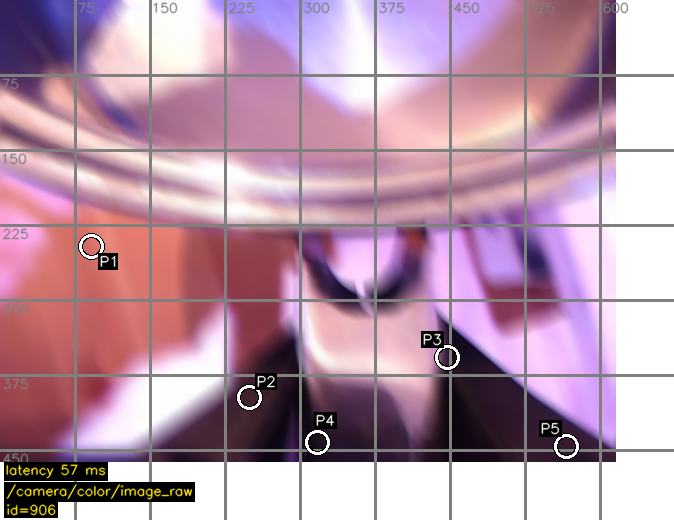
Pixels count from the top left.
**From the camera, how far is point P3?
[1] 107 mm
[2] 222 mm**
[1] 107 mm

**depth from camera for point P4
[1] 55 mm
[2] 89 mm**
[2] 89 mm

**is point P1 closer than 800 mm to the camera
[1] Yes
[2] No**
[1] Yes

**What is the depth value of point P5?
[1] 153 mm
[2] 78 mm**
[2] 78 mm

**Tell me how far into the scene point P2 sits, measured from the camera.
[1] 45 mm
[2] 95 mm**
[2] 95 mm

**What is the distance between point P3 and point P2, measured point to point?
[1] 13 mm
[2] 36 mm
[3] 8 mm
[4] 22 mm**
[2] 36 mm

